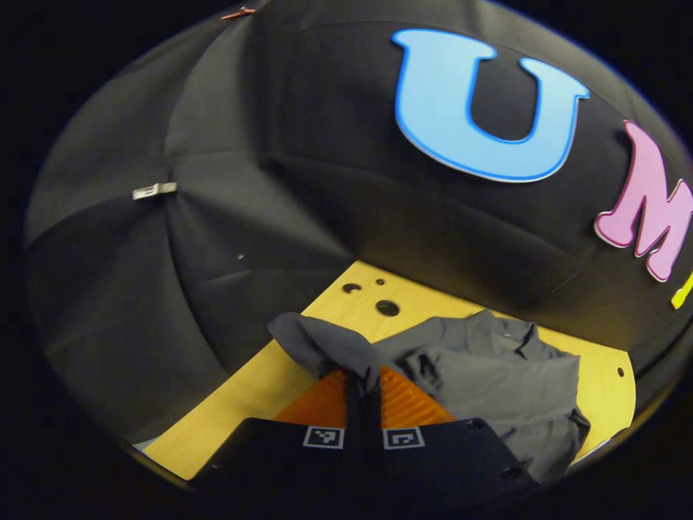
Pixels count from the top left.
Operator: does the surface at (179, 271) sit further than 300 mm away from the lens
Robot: yes
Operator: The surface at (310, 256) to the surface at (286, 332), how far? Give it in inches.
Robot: approximately 18.1 in
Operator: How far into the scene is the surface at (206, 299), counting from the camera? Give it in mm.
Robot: approximately 545 mm
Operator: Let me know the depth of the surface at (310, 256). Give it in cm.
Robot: approximately 61.6 cm
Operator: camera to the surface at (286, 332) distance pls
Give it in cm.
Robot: approximately 16.6 cm
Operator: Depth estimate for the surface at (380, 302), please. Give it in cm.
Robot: approximately 50.1 cm
